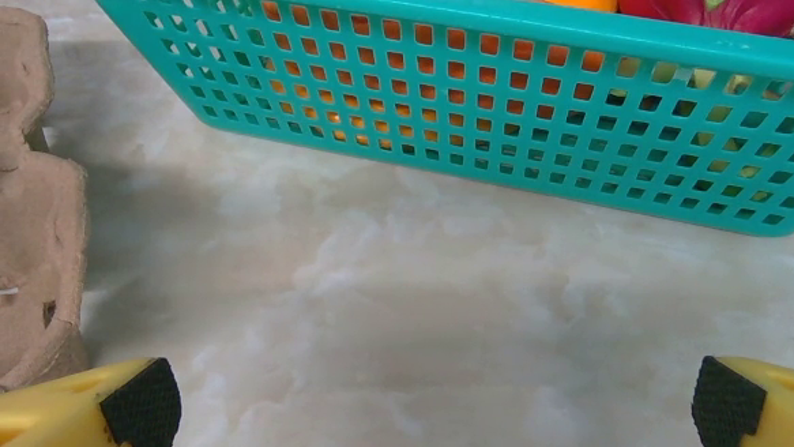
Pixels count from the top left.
If I nudge the gripper to the left, will it move away from the teal fruit basket near (477, 82)? yes
quick one: does the pulp carrier near (34, 220) have to move left or right to line up with the gripper? right
Which vertical direction in the frame gets the pulp carrier near (34, 220) over to the teal fruit basket near (477, 82)? up
Would the fingertips end up short of the pulp carrier near (34, 220) if the gripper moved forward exactly 13 cm? no
